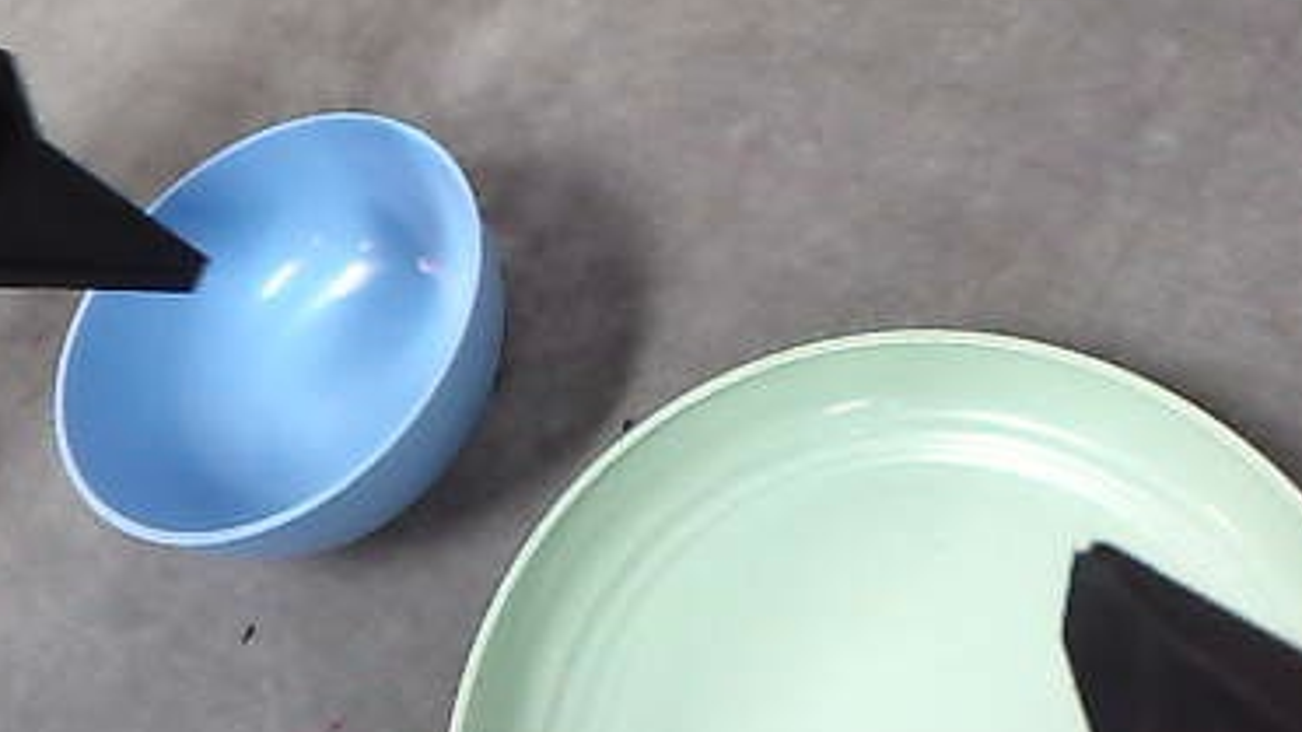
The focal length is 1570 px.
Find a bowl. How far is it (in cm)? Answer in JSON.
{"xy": [260, 415], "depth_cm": 46.2}
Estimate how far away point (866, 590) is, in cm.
36.1
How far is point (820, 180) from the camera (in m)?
0.436
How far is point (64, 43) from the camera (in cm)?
64.1
